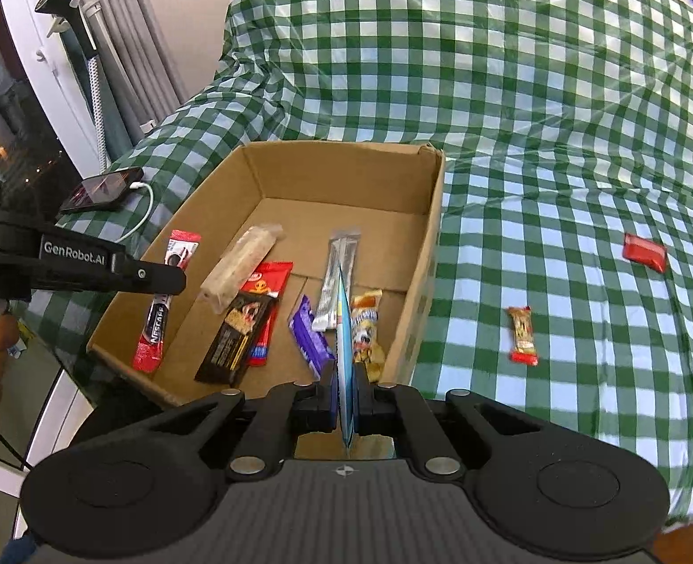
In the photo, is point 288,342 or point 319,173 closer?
point 288,342

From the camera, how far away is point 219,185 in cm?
40.6

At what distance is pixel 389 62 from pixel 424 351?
0.534 meters

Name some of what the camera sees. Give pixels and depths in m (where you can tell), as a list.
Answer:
- red wrapper (644,254)
- open cardboard box (431,243): 0.268 m
- phone (103,189): 0.363 m
- thin blue packet (345,331)

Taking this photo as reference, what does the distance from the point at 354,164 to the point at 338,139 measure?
10.57 inches

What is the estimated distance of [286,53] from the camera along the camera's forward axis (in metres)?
0.561

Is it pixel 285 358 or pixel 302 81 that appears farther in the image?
pixel 302 81

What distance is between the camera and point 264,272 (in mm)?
396

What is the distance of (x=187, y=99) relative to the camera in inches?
36.09

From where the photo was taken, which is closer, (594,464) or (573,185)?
(594,464)

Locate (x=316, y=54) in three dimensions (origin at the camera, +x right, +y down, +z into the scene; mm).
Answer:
(-60, -460, 556)

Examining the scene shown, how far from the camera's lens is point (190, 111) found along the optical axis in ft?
1.632

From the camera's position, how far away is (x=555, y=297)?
34.4cm

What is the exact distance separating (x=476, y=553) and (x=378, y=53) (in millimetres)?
691

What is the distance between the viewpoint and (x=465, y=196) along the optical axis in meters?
0.475

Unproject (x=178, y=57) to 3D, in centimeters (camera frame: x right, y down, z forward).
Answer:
(-54.7, -73.8, 79.9)

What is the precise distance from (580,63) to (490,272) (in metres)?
0.467

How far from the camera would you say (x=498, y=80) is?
480 millimetres
